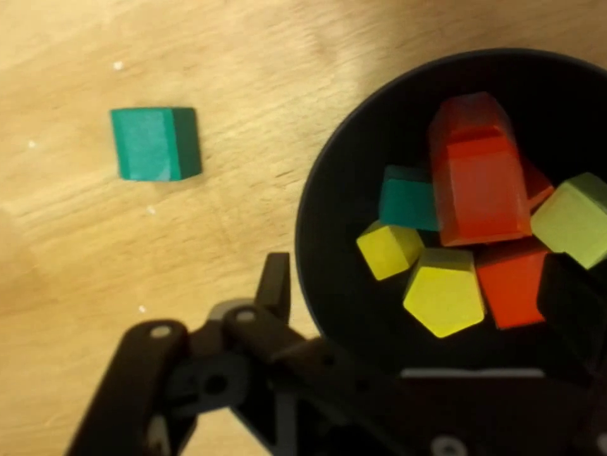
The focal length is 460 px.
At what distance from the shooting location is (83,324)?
0.346 meters

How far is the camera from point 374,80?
249 mm

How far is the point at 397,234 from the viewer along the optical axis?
0.804ft

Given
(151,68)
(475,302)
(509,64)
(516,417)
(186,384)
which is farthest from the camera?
(151,68)

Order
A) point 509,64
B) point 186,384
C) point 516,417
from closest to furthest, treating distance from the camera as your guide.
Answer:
point 516,417 → point 186,384 → point 509,64

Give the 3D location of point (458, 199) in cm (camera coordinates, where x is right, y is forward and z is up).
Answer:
(6.3, 18.4, 1.2)

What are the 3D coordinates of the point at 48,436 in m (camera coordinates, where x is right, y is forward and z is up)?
(-0.204, 0.388, -0.167)

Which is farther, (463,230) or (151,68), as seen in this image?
(151,68)

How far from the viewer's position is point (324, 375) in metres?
0.086

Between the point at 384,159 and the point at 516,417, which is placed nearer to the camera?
the point at 516,417

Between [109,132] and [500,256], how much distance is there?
9.48 inches

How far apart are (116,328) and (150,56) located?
0.187 metres

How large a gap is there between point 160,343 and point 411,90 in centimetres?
14.6

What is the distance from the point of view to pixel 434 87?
0.656ft

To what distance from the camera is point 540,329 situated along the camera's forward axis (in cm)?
24.3

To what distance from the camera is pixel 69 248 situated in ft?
1.082

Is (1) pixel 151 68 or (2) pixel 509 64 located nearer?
(2) pixel 509 64

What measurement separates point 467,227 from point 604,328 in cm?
7.0

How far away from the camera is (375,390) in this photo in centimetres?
8.1

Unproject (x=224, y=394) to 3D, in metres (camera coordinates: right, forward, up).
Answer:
(-0.019, 0.116, -0.041)

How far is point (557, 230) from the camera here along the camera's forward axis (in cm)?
20.7

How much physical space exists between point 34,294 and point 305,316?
0.201m

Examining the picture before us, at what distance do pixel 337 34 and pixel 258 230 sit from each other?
0.122m
